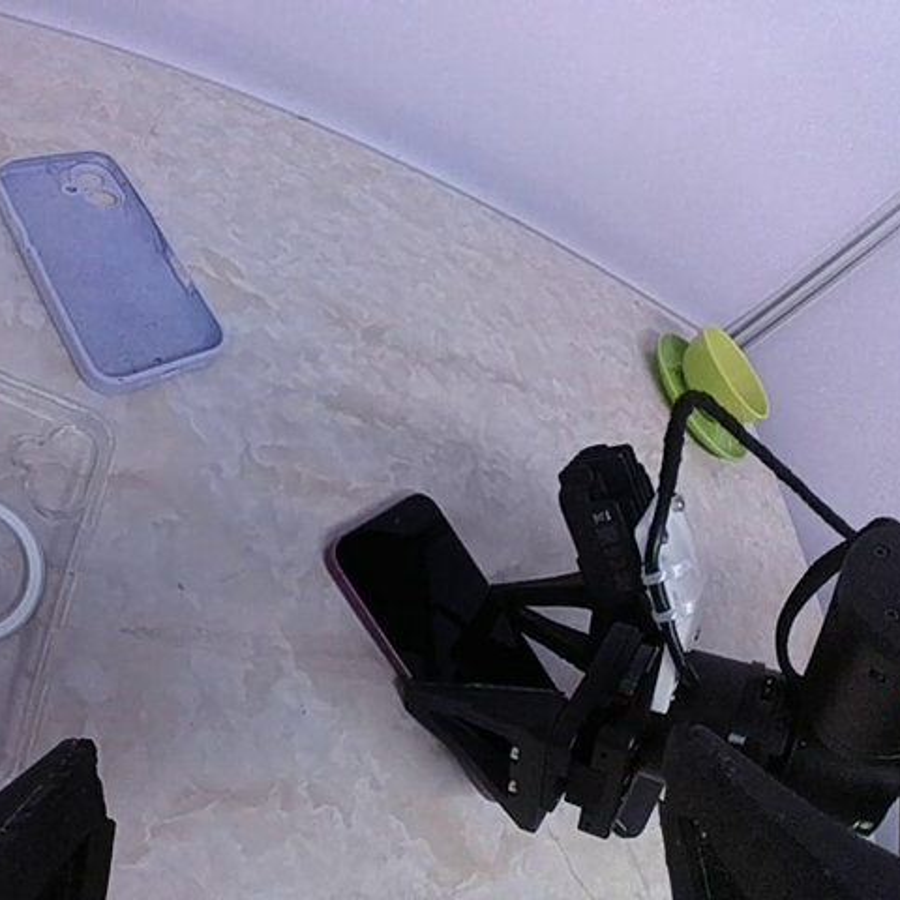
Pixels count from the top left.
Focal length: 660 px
pointing at the lilac case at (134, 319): required horizontal and vertical move
Don't use digits.
Left: eleven centimetres, up: one centimetre.
How far does the hand have to reach forward to get level with the lilac case? Don't use digits.
Twenty-three centimetres.
For alignment with the black phone at (404, 570), would you move the gripper left or right?
Right.
What's the range from the camera to the black phone at (404, 570)? Don't use digits.
Thirty centimetres.
